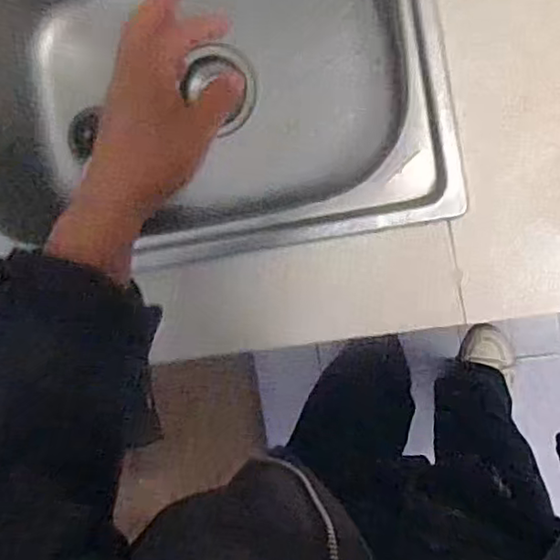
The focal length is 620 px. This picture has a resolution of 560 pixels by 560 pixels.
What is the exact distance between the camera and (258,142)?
71.3cm

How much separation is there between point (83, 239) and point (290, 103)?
409mm

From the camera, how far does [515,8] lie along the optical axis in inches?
20.06

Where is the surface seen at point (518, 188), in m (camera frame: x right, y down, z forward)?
(0.206, -0.079, 0.517)

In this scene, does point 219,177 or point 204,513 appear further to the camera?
point 219,177

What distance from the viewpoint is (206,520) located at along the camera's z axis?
12.27 inches

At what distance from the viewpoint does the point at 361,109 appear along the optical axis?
0.696 metres

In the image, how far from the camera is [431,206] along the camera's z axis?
0.530m

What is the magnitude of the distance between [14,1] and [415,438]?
0.841 m

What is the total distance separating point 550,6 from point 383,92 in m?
0.214

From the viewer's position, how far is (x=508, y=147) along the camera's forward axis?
0.511 meters

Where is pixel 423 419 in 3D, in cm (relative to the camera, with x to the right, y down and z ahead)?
(25.3, 23.9, 108.0)

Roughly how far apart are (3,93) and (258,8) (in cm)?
30.6

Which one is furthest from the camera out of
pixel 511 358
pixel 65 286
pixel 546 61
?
pixel 511 358

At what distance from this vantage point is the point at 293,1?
0.694 meters

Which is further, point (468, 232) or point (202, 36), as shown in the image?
point (468, 232)

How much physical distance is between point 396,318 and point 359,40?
33.6 cm

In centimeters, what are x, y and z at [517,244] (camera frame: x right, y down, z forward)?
(20.8, -3.2, 52.6)

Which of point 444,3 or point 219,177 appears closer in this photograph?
point 444,3

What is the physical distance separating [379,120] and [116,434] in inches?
18.45

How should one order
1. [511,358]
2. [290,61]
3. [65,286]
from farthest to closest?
[511,358] > [290,61] > [65,286]

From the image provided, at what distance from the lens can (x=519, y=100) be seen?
0.505 m

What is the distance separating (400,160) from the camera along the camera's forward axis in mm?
540
